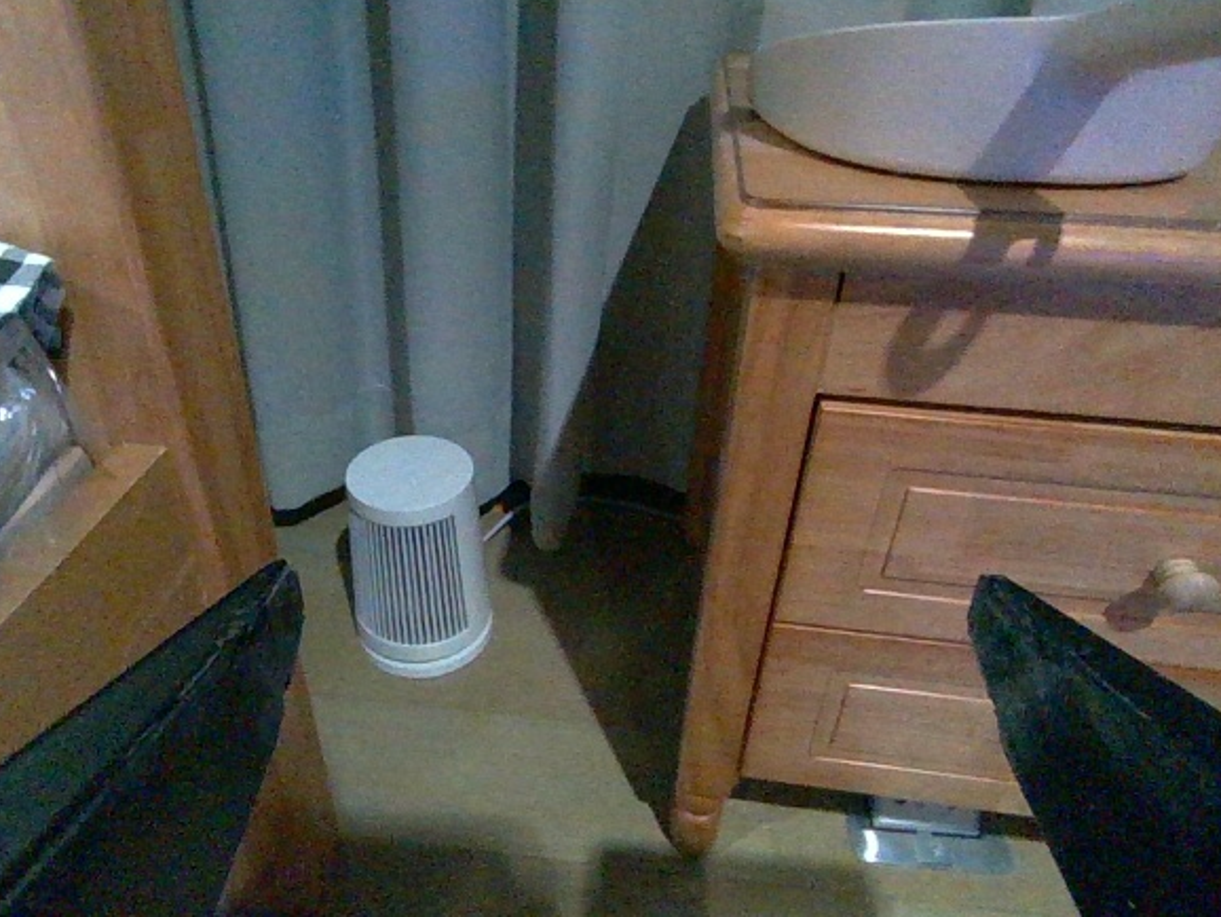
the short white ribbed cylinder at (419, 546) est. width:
12 cm.
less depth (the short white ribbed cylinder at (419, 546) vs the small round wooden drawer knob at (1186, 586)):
The small round wooden drawer knob.
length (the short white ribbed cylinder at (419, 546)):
23 cm.
